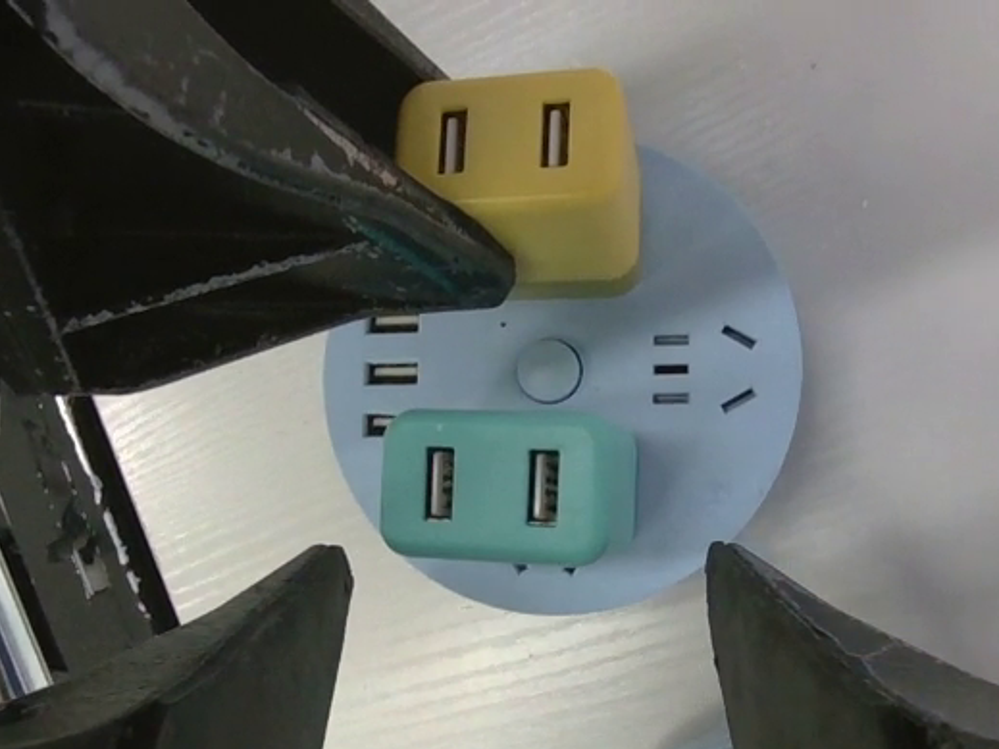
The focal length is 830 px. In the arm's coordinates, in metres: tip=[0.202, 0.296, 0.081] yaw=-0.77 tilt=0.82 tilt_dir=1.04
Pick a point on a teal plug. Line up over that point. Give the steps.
Teal plug: pixel (509, 482)
Where the gripper would land: (522, 558)
Offset right in the picture ≈ 0.000 m
Offset up in the picture ≈ 0.016 m
Picture right, in the arm's axes = (cos(yaw), sin(yaw)) = (cos(-0.77), sin(-0.77)) = (0.718, -0.696)
Picture up, in the arm's axes = (-sin(yaw), cos(yaw)) = (0.696, 0.718)
Move = offset right * picture right + offset up * picture up = 0.000 * (0.718, -0.696) + 0.016 * (0.696, 0.718) = (0.011, 0.011) m
New position = tip + move = (0.202, 0.296) + (0.011, 0.011) = (0.213, 0.307) m
Distance to move = sqrt(0.011^2 + 0.011^2) = 0.016 m
Lined up before the move (within 0.02 m)? 0.016 < 0.02, so yes
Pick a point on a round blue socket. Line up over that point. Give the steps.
Round blue socket: pixel (549, 361)
Where the gripper would land: (522, 558)
Offset right in the picture ≈ -0.005 m (as if seen from straight overhead; perspective puts the point's pixel right of the landing spot)
Offset up in the picture ≈ 0.037 m
Picture right, in the arm's axes = (cos(yaw), sin(yaw)) = (cos(-0.77), sin(-0.77)) = (0.718, -0.696)
Picture up, in the arm's axes = (-sin(yaw), cos(yaw)) = (0.696, 0.718)
Move = offset right * picture right + offset up * picture up = -0.005 * (0.718, -0.696) + 0.037 * (0.696, 0.718) = (0.022, 0.030) m
New position = tip + move = (0.202, 0.296) + (0.022, 0.030) = (0.224, 0.326) m
Distance to move = sqrt(0.022^2 + 0.030^2) = 0.037 m
Lined up before the move (within 0.02 m)? 0.037 >= 0.02, so no
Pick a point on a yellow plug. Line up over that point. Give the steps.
Yellow plug: pixel (514, 143)
Where the gripper would land: (522, 558)
Offset right in the picture ≈ 0.000 m
Offset up in the picture ≈ 0.072 m
Picture right, in the arm's axes = (cos(yaw), sin(yaw)) = (cos(-0.77), sin(-0.77)) = (0.718, -0.696)
Picture up, in the arm's axes = (-sin(yaw), cos(yaw)) = (0.696, 0.718)
Move = offset right * picture right + offset up * picture up = 0.000 * (0.718, -0.696) + 0.072 * (0.696, 0.718) = (0.050, 0.052) m
New position = tip + move = (0.202, 0.296) + (0.050, 0.052) = (0.252, 0.348) m
Distance to move = sqrt(0.050^2 + 0.052^2) = 0.072 m
Lined up before the move (within 0.02 m)? 0.072 >= 0.02, so no
